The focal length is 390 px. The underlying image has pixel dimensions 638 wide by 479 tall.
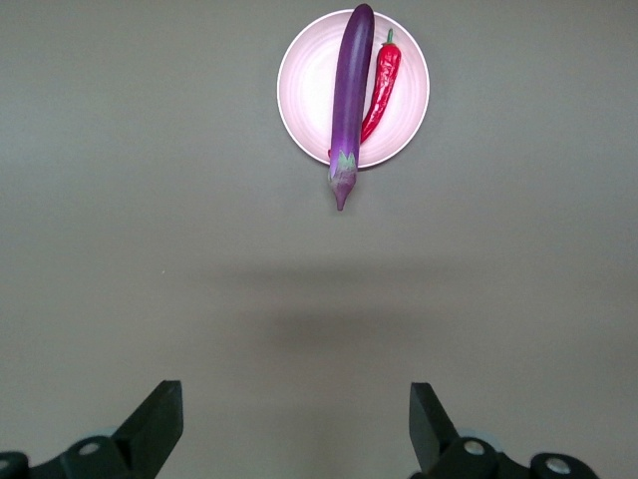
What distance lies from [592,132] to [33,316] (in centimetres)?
85.8

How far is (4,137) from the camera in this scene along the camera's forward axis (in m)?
0.555

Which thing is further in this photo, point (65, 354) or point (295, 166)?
point (65, 354)

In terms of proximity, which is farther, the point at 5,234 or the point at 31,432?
the point at 31,432

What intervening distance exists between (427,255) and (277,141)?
26.5cm

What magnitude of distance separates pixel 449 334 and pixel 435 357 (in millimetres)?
41

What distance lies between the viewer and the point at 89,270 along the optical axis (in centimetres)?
58.0

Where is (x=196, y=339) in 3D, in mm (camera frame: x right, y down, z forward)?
(-191, 146, 587)

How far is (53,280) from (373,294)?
48.6 cm

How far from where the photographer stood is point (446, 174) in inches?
20.92

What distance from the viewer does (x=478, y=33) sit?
0.503 meters

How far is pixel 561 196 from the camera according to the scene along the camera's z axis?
0.526 meters

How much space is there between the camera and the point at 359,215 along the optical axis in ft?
1.791

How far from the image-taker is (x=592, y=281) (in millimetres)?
541

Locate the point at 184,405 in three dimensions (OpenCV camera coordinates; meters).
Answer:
(-0.216, 0.254, 0.604)

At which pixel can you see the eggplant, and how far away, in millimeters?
[349, 90], 462 millimeters

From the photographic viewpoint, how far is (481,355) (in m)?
0.566

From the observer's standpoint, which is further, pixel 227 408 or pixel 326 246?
pixel 227 408
